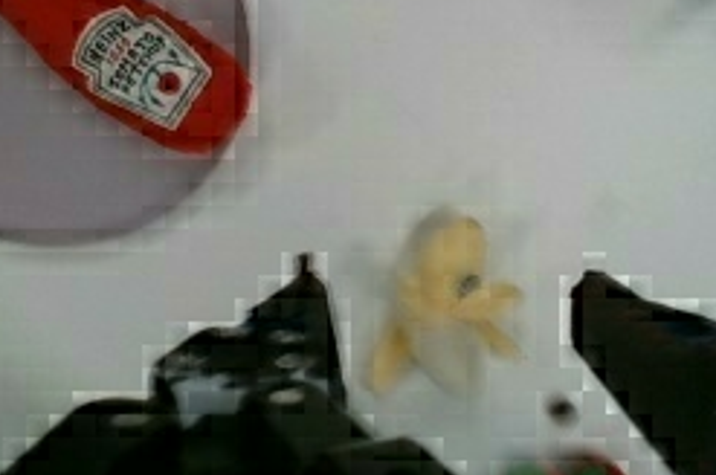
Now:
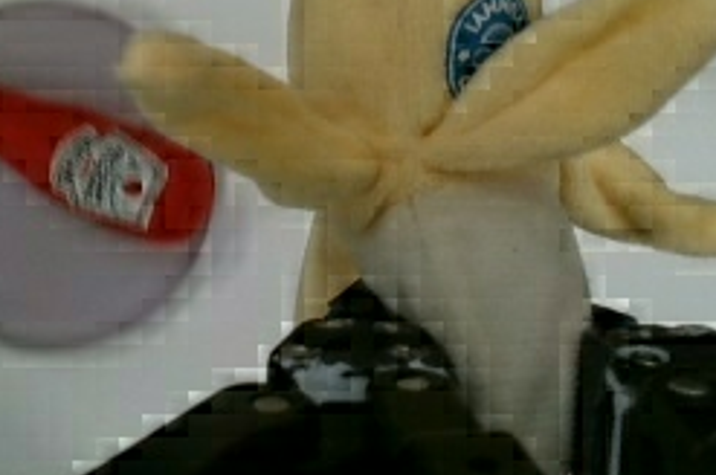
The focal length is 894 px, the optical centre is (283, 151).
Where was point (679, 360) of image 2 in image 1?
on the gripper
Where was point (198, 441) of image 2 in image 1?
on the gripper
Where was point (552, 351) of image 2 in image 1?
moved
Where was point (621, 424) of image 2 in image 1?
on the gripper
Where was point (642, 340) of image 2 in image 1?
on the gripper
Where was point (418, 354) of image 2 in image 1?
on the gripper
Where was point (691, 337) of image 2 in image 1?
on the gripper
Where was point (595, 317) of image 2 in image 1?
on the gripper
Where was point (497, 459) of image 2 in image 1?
on the gripper
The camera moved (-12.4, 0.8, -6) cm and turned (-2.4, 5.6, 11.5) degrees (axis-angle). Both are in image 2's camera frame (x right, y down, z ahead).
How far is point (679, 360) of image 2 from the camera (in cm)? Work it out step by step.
In image 1: it moves with the camera, so can't triangulate
Estimated depth: about 12.6 cm
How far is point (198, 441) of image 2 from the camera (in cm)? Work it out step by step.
In image 1: it moves with the camera, so can't triangulate
Estimated depth: about 10.1 cm
